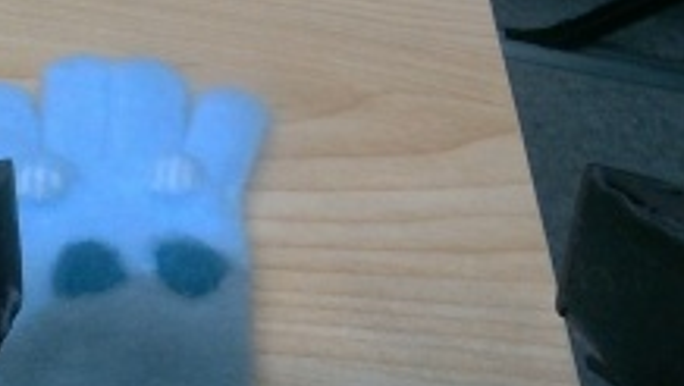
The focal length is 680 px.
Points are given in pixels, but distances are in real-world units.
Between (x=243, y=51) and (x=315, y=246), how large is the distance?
0.232 feet

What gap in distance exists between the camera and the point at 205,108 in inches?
6.47

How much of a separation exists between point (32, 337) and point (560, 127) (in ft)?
3.736

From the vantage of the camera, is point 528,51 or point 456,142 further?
point 528,51

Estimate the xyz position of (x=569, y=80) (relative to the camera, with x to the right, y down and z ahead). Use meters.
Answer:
(0.386, -0.198, 1.262)

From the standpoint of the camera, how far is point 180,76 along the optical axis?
0.562 feet

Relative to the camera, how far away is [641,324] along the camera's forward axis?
85 millimetres

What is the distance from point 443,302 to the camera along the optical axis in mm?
150

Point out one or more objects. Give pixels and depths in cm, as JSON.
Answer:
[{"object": "blue glove", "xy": [108, 312], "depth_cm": 11.5}]

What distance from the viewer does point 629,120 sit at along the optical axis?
1216mm

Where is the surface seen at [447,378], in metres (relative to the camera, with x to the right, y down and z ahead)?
(0.019, 0.036, 0.138)

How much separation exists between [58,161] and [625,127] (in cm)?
118.4

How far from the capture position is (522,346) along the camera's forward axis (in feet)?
0.484

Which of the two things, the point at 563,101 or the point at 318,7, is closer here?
the point at 318,7

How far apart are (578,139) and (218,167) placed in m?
1.085

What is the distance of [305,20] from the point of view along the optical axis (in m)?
0.211

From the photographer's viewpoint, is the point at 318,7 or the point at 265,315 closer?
the point at 265,315

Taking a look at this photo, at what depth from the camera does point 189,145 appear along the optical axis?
15.4 cm
